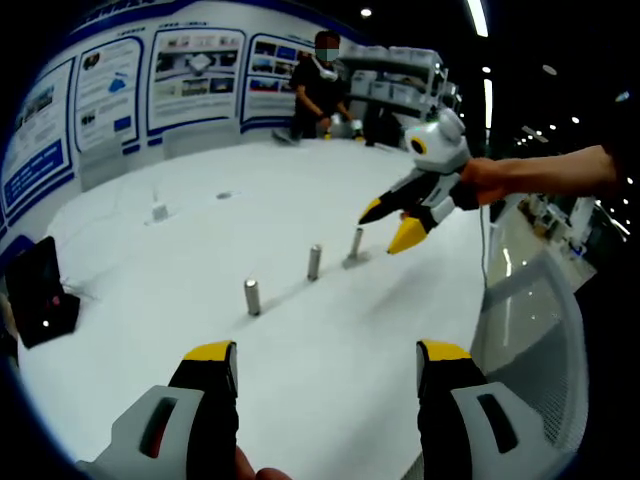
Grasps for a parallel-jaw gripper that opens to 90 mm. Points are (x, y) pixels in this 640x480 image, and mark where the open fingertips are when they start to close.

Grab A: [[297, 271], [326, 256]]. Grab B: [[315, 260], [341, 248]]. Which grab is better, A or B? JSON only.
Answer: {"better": "A", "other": "finger_hits_object"}

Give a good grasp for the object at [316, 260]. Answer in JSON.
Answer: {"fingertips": [[294, 263], [332, 265]]}

